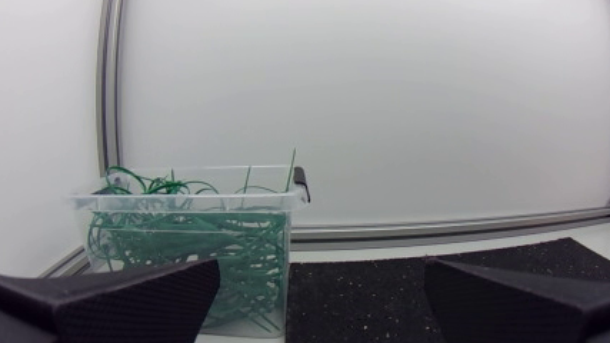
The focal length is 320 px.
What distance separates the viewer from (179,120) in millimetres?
601

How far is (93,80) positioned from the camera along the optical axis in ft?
1.724

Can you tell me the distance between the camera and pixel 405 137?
618 millimetres

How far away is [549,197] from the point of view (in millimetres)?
650

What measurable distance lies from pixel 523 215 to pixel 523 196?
0.045m

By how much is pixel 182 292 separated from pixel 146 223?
0.242 meters

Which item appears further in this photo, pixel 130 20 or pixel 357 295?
pixel 130 20

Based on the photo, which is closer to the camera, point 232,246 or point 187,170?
point 232,246

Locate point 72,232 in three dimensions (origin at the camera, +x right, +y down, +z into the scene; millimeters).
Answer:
(-418, 104, 464)

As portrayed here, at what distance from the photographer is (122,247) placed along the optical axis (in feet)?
0.998

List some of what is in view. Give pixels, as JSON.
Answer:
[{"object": "transparent bin", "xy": [195, 256]}]

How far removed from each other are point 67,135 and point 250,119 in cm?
35.1

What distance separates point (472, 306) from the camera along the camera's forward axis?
0.074 m

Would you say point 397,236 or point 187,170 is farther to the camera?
point 397,236

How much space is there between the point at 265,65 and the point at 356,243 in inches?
15.05

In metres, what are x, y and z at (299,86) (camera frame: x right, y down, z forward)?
(-0.012, -0.160, 0.597)

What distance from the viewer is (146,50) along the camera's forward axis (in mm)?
573

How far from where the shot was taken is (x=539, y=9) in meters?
0.567
